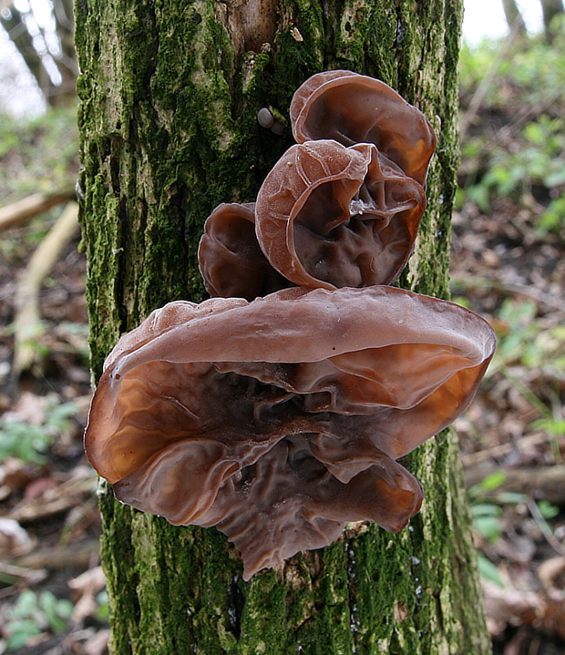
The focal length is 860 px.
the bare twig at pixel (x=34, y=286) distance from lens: 0.930 metres
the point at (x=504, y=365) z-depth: 0.756 metres
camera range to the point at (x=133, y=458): 0.379 metres
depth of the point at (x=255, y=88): 0.392 metres
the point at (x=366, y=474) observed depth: 0.391 metres
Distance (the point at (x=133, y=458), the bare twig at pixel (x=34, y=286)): 0.596 metres
